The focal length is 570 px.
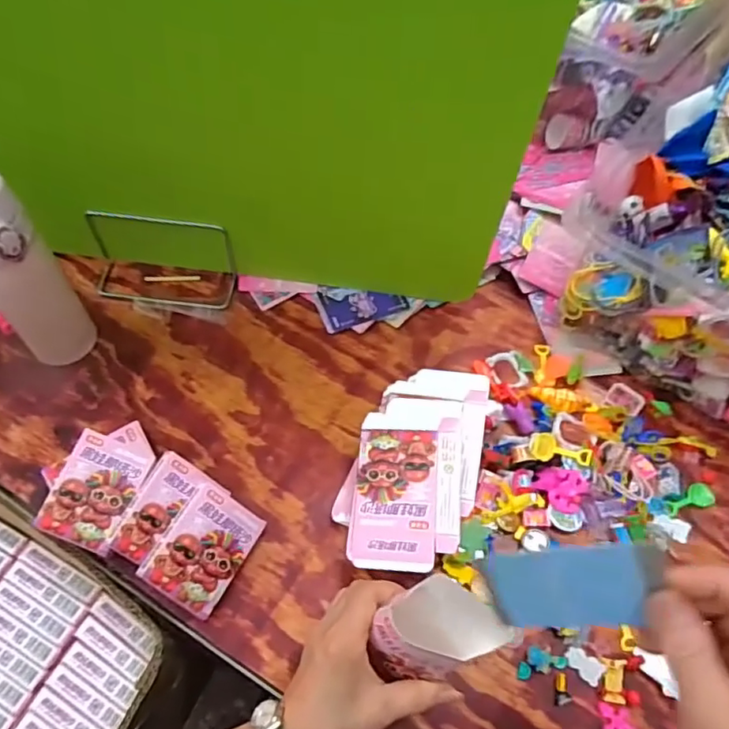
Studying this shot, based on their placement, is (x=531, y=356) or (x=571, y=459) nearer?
(x=571, y=459)

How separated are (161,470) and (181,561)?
3.13 inches

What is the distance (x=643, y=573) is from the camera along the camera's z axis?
0.27 meters

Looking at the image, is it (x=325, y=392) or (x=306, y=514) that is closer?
(x=306, y=514)

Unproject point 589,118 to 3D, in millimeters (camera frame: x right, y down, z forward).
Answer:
(250, -271, 712)

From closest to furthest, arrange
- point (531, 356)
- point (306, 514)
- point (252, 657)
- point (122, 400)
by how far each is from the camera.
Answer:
1. point (252, 657)
2. point (306, 514)
3. point (122, 400)
4. point (531, 356)

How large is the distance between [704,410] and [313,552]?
1.284 feet

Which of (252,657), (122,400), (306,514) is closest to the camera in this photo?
(252,657)

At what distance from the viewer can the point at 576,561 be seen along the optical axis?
284 millimetres

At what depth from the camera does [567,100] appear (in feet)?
2.30

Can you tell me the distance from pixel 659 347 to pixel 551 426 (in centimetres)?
11.7

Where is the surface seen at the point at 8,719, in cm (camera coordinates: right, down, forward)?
(-30.8, 30.6, 42.7)

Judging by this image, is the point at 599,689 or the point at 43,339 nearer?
the point at 599,689

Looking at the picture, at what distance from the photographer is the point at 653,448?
54.3 cm

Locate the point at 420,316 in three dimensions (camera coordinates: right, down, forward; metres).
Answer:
(0.057, -0.048, 0.629)

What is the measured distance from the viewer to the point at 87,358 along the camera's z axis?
568mm

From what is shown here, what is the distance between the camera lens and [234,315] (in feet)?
1.99

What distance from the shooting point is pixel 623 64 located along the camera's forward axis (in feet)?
2.22

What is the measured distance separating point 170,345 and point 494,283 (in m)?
0.36

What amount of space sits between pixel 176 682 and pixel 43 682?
0.388 feet

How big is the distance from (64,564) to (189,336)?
10.14 inches

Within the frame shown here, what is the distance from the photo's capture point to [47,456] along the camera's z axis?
507 millimetres

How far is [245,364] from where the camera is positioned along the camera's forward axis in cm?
57.6
